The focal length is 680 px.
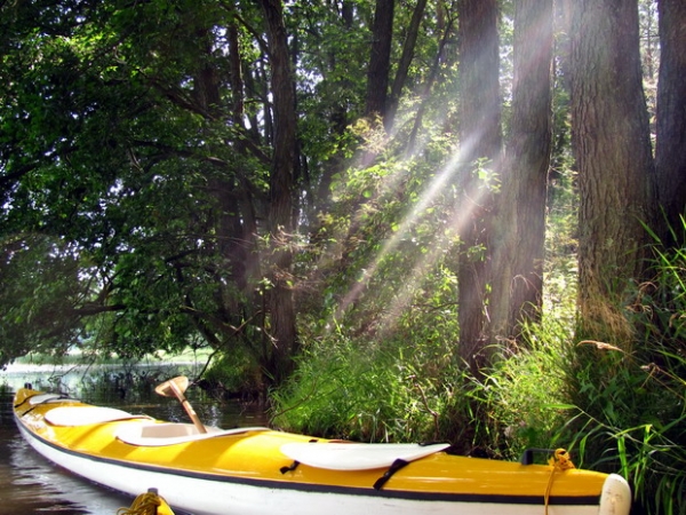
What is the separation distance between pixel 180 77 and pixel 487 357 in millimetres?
9308

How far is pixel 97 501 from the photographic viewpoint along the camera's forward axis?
557cm

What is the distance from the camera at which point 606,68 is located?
446 centimetres

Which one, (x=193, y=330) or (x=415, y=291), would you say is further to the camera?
(x=193, y=330)

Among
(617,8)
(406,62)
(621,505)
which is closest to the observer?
(621,505)

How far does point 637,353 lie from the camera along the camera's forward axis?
12.3 ft

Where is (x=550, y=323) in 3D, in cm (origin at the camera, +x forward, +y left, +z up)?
(486, -148, -47)

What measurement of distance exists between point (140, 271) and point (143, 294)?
472 mm

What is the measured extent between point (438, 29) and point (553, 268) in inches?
377

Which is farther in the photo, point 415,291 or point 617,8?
point 415,291

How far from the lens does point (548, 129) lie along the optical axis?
562cm

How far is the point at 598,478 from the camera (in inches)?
119

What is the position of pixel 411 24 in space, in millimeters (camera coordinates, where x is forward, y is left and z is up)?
(12500, -1245, 4259)

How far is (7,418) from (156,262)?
410 centimetres

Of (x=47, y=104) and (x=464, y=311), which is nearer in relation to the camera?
(x=464, y=311)

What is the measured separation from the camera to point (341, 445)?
441 cm

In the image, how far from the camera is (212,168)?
11.6m

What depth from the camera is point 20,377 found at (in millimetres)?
24875

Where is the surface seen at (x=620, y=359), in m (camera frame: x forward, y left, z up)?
(3.72, -1.51, -0.56)

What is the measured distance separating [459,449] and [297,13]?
1147 centimetres

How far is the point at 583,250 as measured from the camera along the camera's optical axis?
14.7ft

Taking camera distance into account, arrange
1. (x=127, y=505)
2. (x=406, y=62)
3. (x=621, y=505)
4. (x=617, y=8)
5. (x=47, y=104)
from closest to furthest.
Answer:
(x=621, y=505)
(x=617, y=8)
(x=127, y=505)
(x=47, y=104)
(x=406, y=62)

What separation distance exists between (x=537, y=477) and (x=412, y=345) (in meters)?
3.55
